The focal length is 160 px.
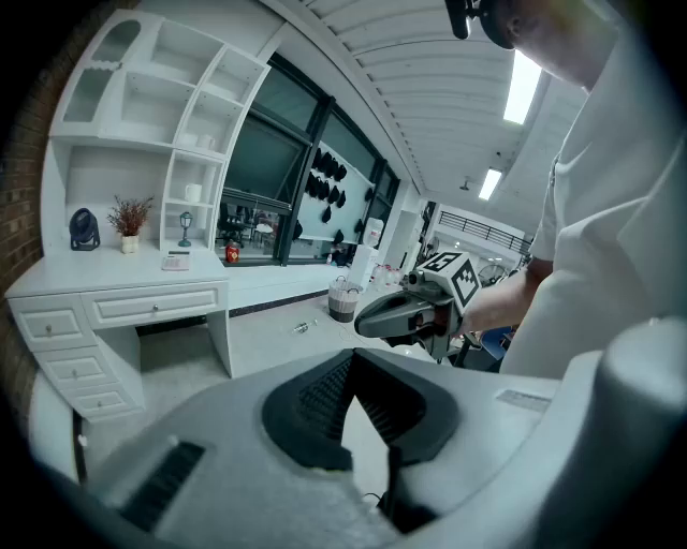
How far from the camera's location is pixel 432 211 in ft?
16.779

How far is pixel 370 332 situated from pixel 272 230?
6.614ft

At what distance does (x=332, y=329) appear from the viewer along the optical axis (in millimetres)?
1715

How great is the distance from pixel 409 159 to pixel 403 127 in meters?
0.896

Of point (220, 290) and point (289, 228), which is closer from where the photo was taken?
point (220, 290)

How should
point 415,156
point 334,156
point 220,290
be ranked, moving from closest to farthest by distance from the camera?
point 220,290
point 334,156
point 415,156

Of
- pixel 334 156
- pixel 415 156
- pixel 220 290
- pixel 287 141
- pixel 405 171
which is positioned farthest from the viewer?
pixel 405 171

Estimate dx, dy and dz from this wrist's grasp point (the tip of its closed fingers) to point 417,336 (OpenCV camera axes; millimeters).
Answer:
(101, 47, 123)

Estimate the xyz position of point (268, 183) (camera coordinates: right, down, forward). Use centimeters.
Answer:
(-84.2, -95.0, 150.6)

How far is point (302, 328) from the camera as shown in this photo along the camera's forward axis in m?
1.510

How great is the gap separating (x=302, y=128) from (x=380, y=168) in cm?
187.3

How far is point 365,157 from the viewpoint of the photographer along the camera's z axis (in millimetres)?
2499

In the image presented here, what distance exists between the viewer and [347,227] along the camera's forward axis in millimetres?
2849

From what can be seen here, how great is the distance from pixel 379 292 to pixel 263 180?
8.088 ft

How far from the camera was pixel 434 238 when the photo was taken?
522.1cm

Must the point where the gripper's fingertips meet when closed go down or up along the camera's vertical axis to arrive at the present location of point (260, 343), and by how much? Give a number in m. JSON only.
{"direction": "down", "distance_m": 0.559}

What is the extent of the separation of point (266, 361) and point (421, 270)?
1320 mm

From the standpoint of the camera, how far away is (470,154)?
1.923 m

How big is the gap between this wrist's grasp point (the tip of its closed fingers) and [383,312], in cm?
11.8

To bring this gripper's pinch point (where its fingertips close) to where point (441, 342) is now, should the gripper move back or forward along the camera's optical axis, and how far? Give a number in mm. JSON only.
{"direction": "forward", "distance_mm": 110}

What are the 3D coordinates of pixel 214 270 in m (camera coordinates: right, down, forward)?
(-0.581, -0.007, 0.589)

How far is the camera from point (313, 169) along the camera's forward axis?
181.8cm

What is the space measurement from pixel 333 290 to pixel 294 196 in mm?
1171

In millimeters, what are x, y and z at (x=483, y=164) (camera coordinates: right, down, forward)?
(2319, -1848, 1963)

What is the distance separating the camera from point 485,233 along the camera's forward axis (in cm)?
436.4

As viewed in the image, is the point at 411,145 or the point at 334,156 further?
the point at 411,145

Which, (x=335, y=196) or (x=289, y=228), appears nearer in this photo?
(x=289, y=228)
